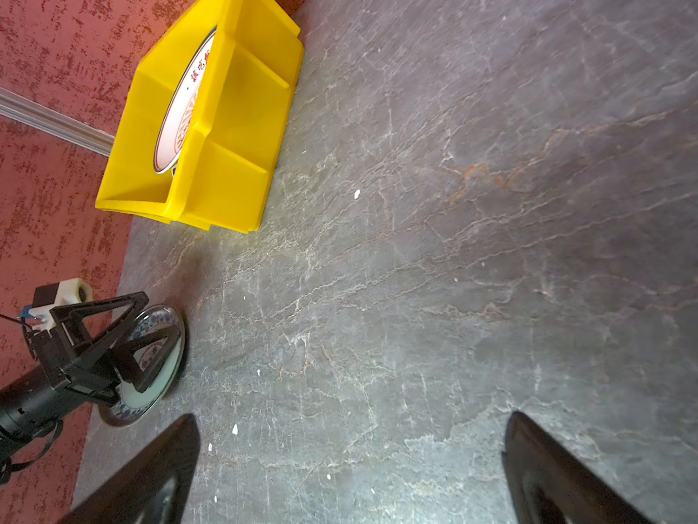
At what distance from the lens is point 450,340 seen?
0.622 feet

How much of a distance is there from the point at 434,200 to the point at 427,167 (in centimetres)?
2.5

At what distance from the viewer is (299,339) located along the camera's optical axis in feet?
0.898

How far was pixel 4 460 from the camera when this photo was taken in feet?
0.987

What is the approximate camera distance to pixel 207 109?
0.277m

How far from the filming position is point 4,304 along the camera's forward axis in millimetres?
576

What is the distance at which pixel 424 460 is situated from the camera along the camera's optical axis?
0.609 ft

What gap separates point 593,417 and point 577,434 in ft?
0.034

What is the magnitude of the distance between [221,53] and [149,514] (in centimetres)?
31.9

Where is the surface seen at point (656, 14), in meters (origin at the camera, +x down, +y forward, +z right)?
(-0.116, 0.155, 0.154)

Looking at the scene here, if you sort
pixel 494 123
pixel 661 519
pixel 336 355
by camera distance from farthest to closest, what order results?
pixel 336 355 > pixel 494 123 > pixel 661 519

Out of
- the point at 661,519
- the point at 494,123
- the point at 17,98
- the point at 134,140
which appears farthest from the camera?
the point at 17,98

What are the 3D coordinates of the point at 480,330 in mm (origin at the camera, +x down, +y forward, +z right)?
(36, 180, 75)

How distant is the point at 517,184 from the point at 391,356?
0.415ft

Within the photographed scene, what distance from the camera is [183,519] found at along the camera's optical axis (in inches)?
13.04

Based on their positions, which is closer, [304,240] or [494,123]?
[494,123]

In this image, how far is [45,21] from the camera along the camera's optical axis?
1.506 feet

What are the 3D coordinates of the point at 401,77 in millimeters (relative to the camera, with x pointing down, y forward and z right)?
(-144, 258, 43)

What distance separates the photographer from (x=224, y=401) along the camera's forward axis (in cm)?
32.7

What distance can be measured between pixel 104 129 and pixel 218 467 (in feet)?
2.443

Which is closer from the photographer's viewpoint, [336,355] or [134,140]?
[336,355]

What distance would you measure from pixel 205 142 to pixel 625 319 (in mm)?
320

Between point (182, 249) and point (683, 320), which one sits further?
point (182, 249)
